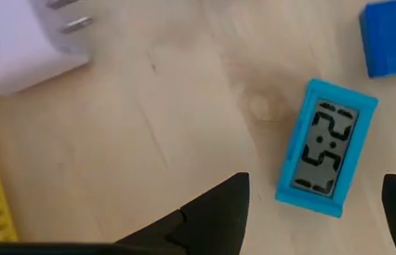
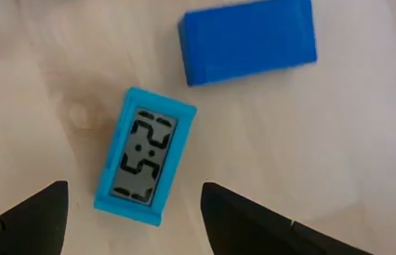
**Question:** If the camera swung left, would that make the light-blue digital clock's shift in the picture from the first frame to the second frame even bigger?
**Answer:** no

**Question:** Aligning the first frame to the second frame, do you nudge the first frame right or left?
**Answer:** left

